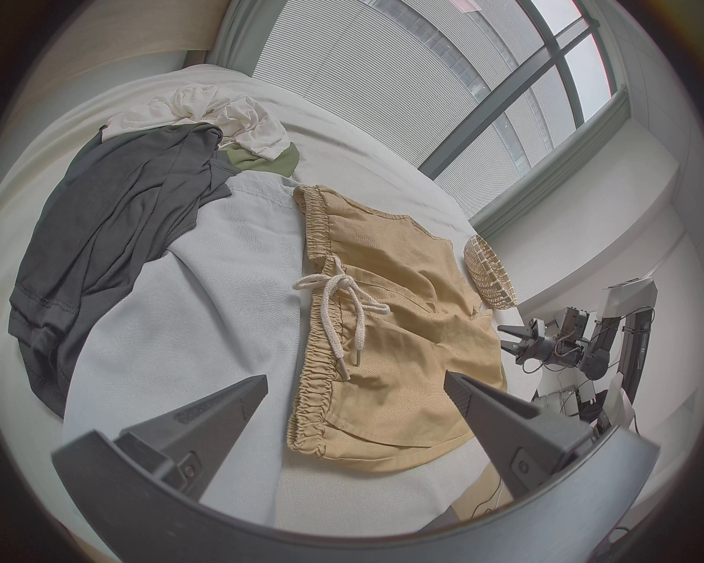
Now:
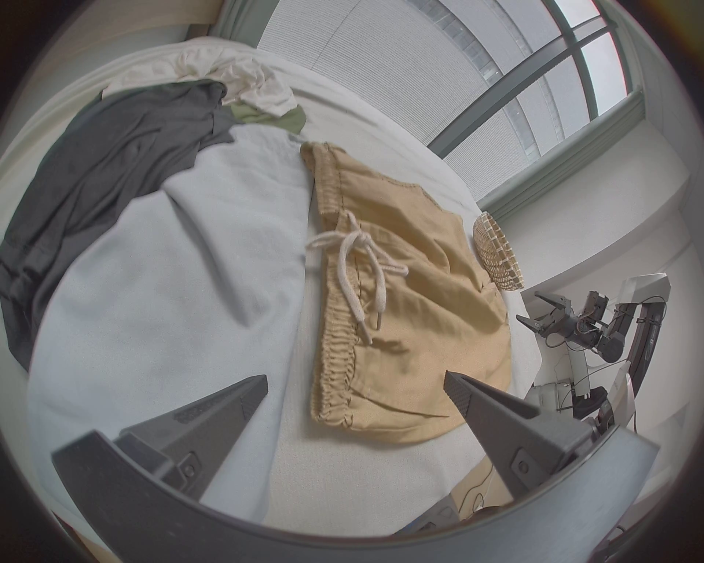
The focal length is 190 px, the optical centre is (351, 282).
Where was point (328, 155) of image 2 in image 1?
[318, 200]
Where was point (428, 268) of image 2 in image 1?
[413, 302]
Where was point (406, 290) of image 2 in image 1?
[389, 326]
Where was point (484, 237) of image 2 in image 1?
[474, 260]
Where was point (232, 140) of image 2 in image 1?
[229, 193]
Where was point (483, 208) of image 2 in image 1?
[475, 225]
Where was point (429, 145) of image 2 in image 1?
[421, 167]
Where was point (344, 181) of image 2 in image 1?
[331, 226]
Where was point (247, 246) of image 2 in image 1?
[247, 300]
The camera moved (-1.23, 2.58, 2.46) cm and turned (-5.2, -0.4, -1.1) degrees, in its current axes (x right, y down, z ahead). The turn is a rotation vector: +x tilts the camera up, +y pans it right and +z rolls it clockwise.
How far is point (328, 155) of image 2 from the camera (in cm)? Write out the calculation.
In image 1: (318, 200)
Lens distortion: too large to triangulate
Estimated depth ≈ 21.0 cm
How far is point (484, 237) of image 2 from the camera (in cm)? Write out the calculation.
In image 1: (474, 260)
Lens distortion: too large to triangulate
Estimated depth ≈ 46.6 cm
